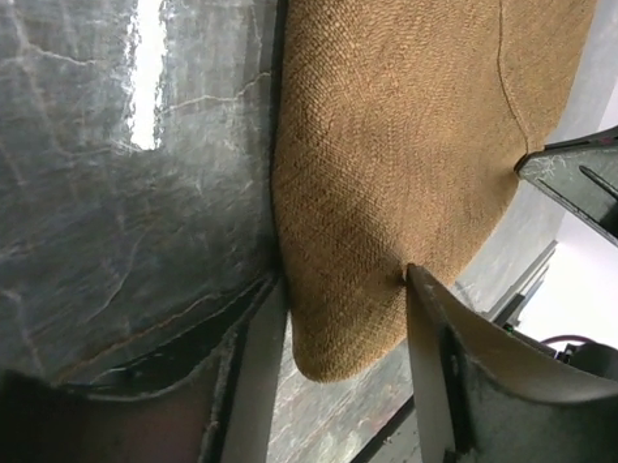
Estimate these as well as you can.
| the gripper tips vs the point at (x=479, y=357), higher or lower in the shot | higher |
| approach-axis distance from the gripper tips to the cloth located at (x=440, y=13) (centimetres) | 6.7 |
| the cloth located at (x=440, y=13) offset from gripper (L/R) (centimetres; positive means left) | -3.0 |
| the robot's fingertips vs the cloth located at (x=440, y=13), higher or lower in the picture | lower |
